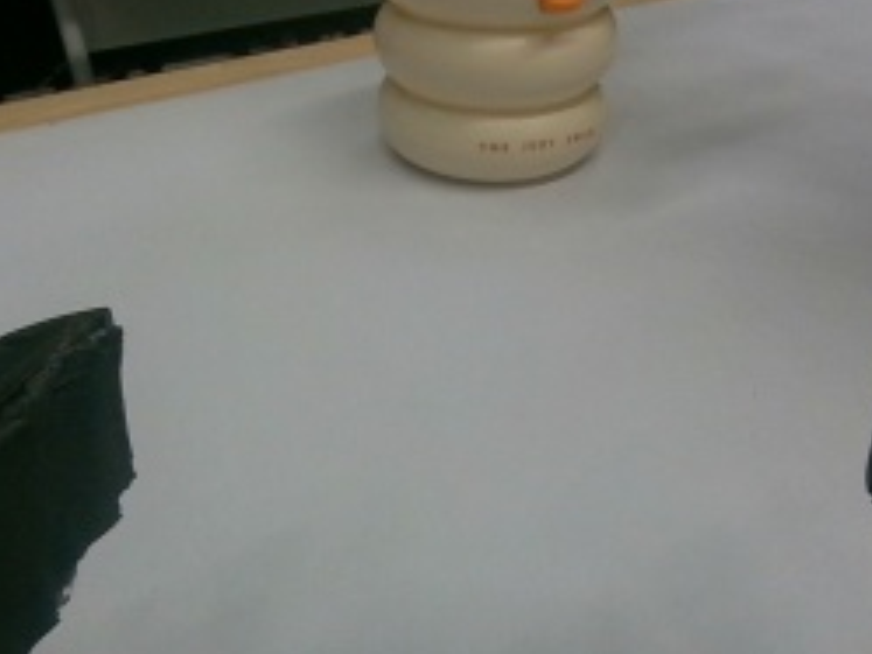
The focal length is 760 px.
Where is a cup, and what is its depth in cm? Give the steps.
Pixel: (495, 26)
Edge pixels: (376, 38), (614, 38)
Size in the image = 614 − 376 = 238 px
Real size ≈ 9.5 cm
Distance from the camera = focal length × real size / size in the image = 760 × 9.5 / 238 = 30.3 cm
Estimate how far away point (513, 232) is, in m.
0.291
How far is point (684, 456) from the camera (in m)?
0.202
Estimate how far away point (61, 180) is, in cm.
32.6
